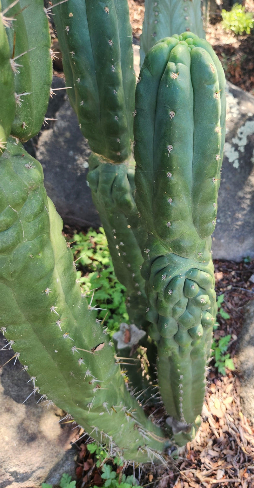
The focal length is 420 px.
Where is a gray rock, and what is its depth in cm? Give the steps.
Pixel: (67, 170)
Edges: (60, 106), (78, 227)
Apparent size = sqrt((78 - 60)**2 + (227 - 106)**2) = 122 px
Real size ~ 20.0 cm
Distance = focal length * real size / apparent size = 420 * 20.0 / 122 = 68.9 cm
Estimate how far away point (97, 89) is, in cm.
38.2
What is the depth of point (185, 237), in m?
0.348
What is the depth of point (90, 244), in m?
0.670
